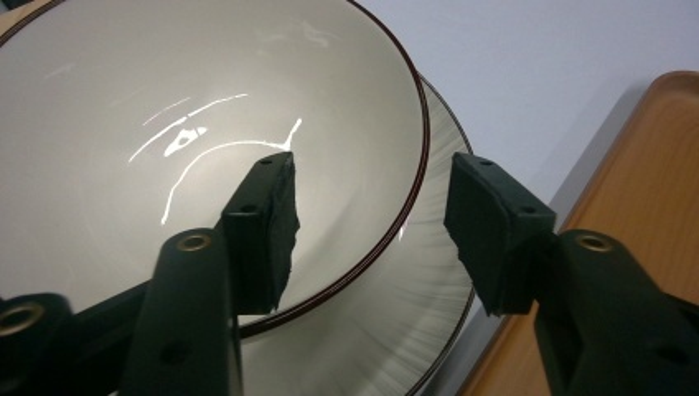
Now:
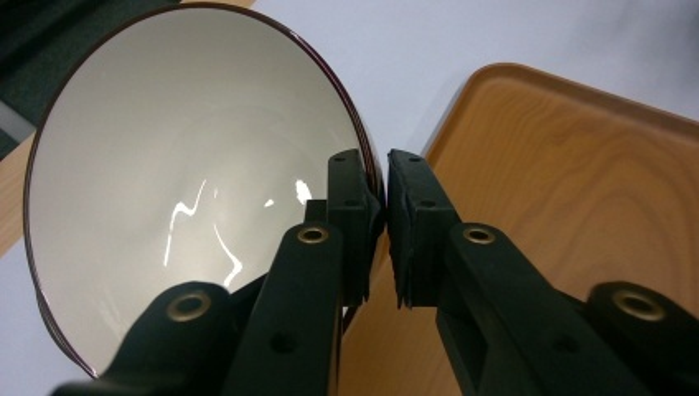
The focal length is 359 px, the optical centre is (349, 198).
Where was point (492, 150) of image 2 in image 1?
[678, 187]
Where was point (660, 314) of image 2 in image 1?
on the gripper
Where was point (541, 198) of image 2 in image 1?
out of view
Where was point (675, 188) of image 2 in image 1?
out of view
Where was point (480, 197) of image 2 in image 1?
[665, 250]
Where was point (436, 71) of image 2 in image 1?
[593, 66]
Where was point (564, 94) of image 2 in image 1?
out of view
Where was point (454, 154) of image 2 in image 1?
[624, 179]
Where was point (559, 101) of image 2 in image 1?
out of view
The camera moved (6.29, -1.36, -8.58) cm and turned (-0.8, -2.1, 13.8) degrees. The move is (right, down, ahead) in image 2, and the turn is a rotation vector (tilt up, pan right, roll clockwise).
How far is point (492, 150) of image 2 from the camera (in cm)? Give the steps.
In image 1: (678, 187)
Lens distortion: small
With the camera's turn undone = (678, 187) rotated by (0.8, 2.1, -13.8) degrees = (690, 99)
Shift in x = 690 - 492 = 198 px
Pixels from centre = 690 - 349 = 341 px
Depth = (focal length × move right - pixels from centre × move ahead) / shift = (359 × 6.29 - 341 × (-8.58)) / 198 = (2258.11 - (-2925.78)) / 198 = 5183.89 / 198 = 26.2 cm
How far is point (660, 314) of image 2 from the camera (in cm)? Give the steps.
In image 1: it moves with the camera, so can't triangulate
Depth ≈ 5.8 cm
